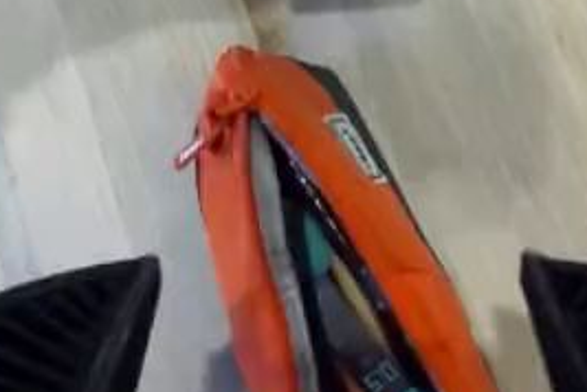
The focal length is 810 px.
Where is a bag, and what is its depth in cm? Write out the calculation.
Position in the image: (368, 377)
Endpoints: (234, 352), (439, 266)
Apparent size = √((439 - 234)² + (352 - 266)²) = 222 px
Actual size ≈ 8.9 cm
Distance from the camera = focal length × actual size / apparent size = 810 × 8.9 / 222 = 32.5 cm
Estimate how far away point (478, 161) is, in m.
0.39
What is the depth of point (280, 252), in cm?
30.6
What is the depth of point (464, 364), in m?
0.29
